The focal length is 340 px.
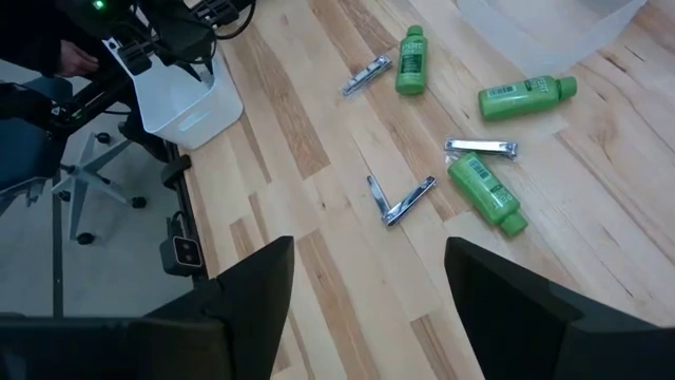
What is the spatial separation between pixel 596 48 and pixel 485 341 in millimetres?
456

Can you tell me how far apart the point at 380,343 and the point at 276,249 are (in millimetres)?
329

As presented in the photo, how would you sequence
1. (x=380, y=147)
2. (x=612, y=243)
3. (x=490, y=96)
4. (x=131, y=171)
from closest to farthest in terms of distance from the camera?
1. (x=612, y=243)
2. (x=490, y=96)
3. (x=380, y=147)
4. (x=131, y=171)

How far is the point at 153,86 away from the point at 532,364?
67.2 centimetres

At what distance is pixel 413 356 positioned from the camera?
0.363 metres

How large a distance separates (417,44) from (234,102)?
29.1 cm

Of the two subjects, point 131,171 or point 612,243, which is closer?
point 612,243

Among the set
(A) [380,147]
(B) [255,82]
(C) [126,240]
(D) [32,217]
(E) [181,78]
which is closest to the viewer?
(A) [380,147]

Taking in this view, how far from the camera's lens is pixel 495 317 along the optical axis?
7.8cm

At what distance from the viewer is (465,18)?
47.6 centimetres

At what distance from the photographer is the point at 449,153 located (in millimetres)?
421

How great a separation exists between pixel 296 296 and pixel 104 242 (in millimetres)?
1787

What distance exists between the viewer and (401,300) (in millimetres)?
386

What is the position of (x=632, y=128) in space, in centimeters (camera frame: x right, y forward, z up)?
(31.1, 35.9, 6.8)

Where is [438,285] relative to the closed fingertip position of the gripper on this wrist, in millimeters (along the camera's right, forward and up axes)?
(100, 268, -84)

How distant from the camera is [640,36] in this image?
0.385 metres

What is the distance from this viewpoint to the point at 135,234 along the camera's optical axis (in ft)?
5.617

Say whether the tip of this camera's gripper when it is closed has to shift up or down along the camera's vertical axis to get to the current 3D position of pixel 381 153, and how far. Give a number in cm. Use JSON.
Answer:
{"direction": "up", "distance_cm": 7.0}

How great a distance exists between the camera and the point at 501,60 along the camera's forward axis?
0.436 meters

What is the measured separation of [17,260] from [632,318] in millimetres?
2758

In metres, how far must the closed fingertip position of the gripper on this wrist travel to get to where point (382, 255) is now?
0.309

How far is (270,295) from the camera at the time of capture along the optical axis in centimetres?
8.1

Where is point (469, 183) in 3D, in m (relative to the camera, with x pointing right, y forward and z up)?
(0.145, 0.376, 0.010)

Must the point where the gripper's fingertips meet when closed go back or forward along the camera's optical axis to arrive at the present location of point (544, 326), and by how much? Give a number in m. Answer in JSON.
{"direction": "back", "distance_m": 0.047}

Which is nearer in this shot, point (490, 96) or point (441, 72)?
point (490, 96)

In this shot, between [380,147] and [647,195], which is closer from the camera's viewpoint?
[647,195]

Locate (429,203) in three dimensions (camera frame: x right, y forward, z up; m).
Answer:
(0.110, 0.410, -0.013)
